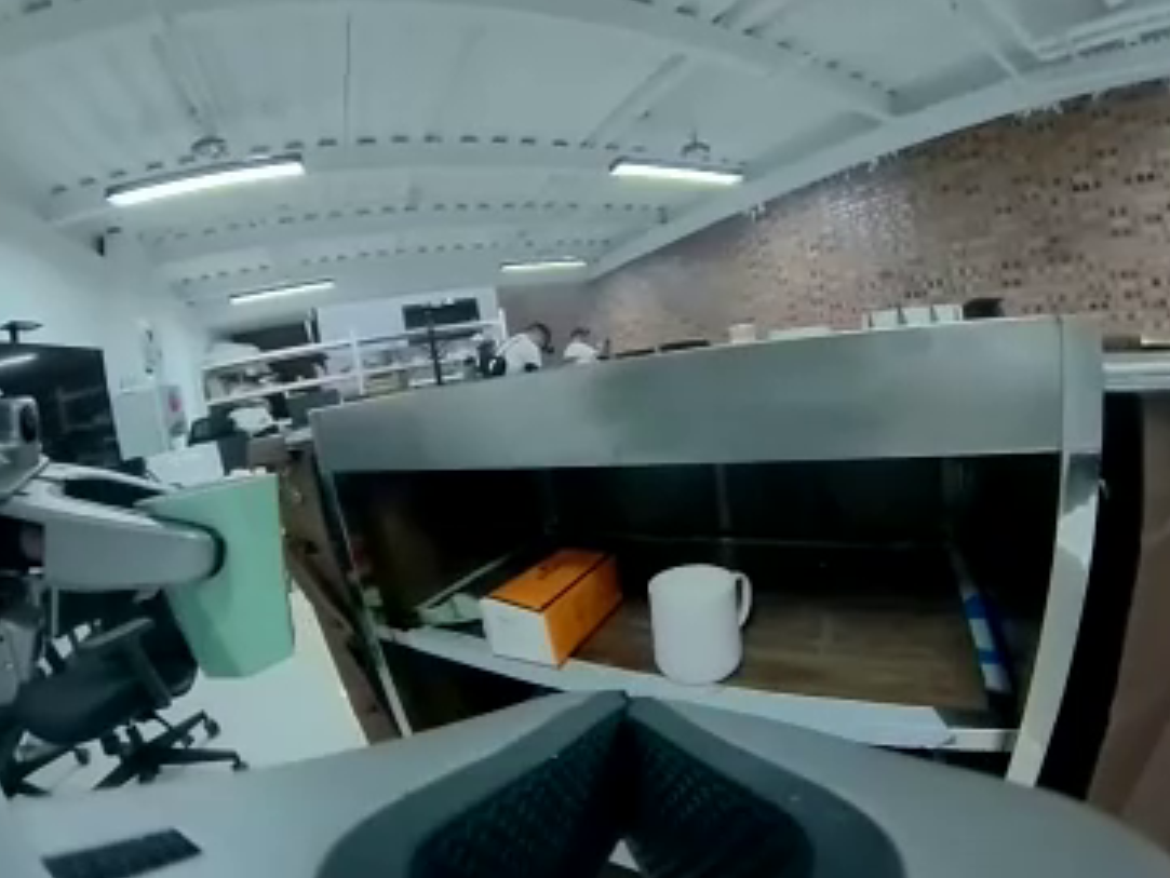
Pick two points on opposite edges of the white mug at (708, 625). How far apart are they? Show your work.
True span: about 8.8 cm
Edges: (649, 625), (743, 625)
Span in pixels = 743 - 649 = 94 px
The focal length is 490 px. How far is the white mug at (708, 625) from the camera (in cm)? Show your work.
Depth = focal length * true span / span in pixels = 490 * 8.8 / 94 = 45.9 cm
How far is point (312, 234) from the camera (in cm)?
373.7
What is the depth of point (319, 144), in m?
2.547
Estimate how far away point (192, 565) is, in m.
0.158
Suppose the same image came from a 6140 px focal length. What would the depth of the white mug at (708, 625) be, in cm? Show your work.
Depth = focal length * true span / span in pixels = 6140 * 8.8 / 94 = 574.8 cm
